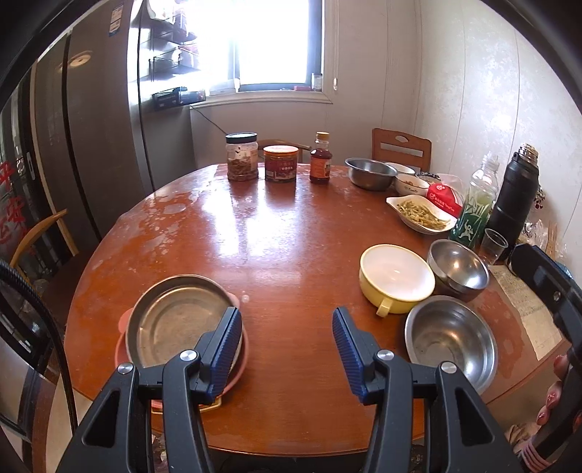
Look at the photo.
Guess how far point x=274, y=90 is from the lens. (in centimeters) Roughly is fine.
Approximately 116 centimeters.

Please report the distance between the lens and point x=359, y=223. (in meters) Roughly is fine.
Maybe 0.46 meters.

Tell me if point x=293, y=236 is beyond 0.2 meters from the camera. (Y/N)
Y

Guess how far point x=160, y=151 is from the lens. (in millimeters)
The depth is 901 millimeters.

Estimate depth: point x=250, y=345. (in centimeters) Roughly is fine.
That's 24 centimeters.

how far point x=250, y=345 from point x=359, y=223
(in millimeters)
Roughly 344 millimeters.

